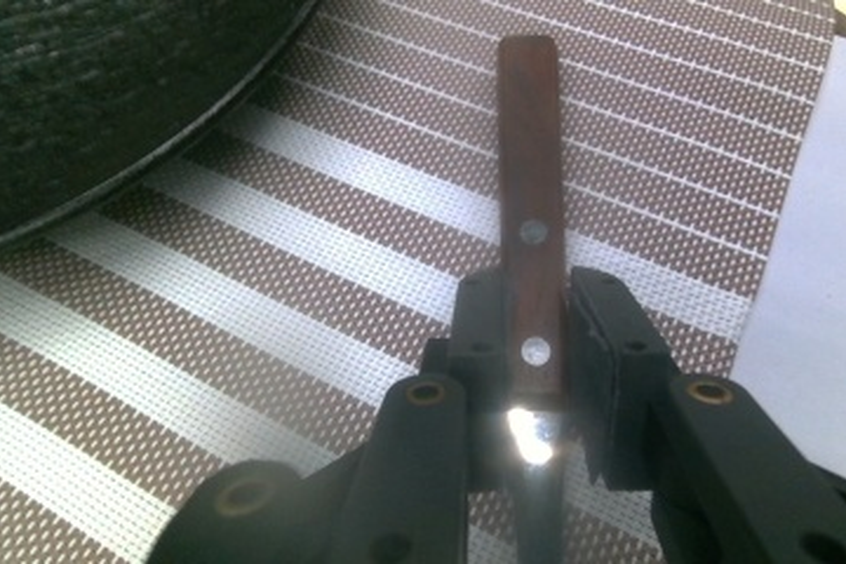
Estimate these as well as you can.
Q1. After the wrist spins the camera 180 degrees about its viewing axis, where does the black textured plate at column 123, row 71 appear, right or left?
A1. Right

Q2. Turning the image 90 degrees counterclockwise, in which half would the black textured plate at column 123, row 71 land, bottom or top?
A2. Bottom

